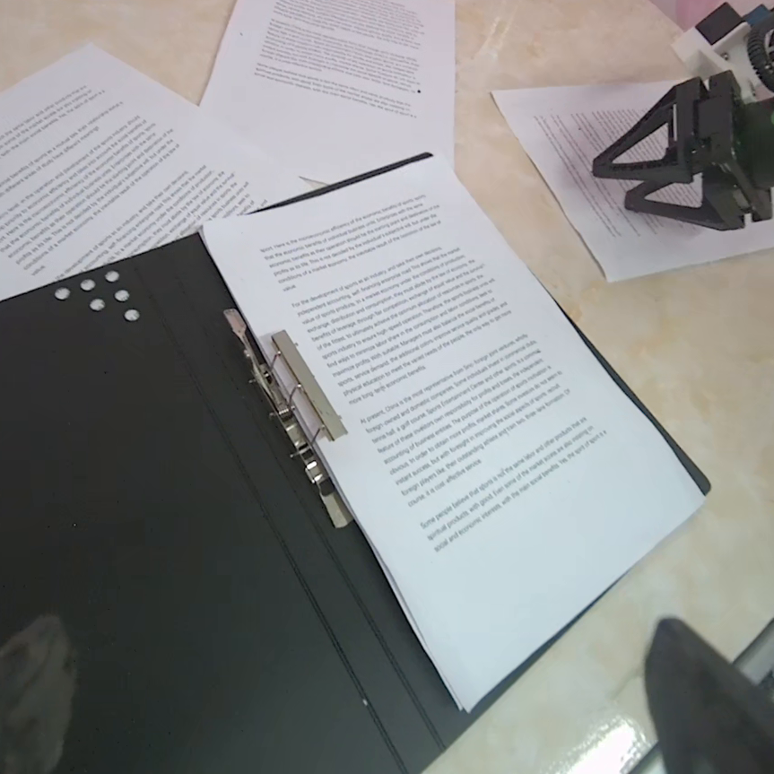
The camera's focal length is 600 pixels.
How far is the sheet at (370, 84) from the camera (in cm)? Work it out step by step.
Physical size: about 21.2 cm
Endpoints: (226, 29), (453, 116)
Size in the image = sqrt((453 - 226)^2 + (116 - 29)^2) = 243 px
Depth = focal length * physical size / size in the image = 600 * 21.2 / 243 = 52.3 cm
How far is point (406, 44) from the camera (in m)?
0.58
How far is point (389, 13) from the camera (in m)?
0.60
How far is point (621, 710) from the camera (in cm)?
30.3
